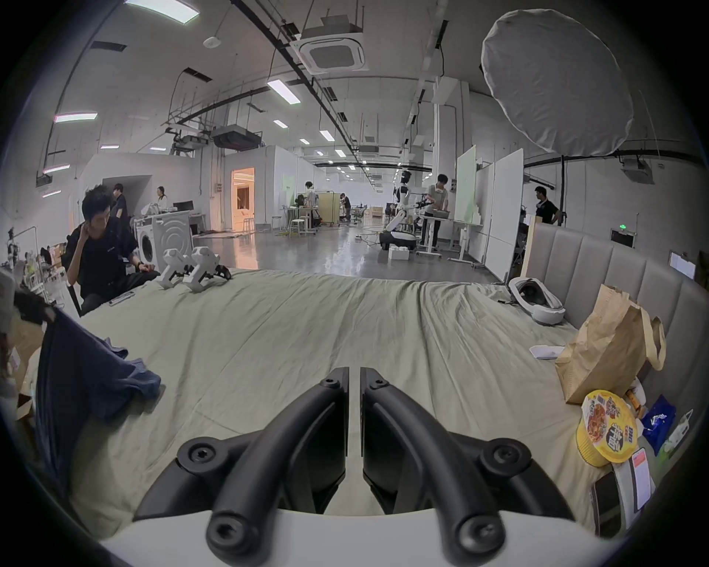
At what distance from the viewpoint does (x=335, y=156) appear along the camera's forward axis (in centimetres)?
645.3

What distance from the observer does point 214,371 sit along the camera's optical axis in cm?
34.2

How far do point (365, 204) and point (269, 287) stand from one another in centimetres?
638.9

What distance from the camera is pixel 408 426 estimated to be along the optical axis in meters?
0.061

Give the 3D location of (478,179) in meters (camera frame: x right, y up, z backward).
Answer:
(2.325, 1.966, -3.174)

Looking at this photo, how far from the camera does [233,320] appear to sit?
531 mm

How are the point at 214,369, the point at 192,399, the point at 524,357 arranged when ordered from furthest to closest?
the point at 524,357 > the point at 214,369 > the point at 192,399

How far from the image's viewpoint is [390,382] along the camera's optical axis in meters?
0.368

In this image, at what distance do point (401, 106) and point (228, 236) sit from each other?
6.722 m

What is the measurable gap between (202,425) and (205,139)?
8.122 m

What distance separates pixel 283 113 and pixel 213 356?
25.524 ft

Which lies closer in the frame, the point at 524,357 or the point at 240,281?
the point at 524,357

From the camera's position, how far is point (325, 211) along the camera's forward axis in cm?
651.2

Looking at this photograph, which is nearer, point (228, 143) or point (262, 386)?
point (262, 386)

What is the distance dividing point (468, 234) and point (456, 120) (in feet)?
11.923

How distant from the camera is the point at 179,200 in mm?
4844

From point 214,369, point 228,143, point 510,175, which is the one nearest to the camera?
point 214,369

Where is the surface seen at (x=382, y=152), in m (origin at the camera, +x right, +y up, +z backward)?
(0.972, 4.523, -6.283)

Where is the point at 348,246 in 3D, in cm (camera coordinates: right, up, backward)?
(-13.3, 77.4, -429.0)

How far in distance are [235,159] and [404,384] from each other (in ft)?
27.060

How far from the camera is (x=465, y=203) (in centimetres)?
335.7

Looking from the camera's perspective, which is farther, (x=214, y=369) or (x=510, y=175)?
(x=510, y=175)

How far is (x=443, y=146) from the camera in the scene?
459.0 cm
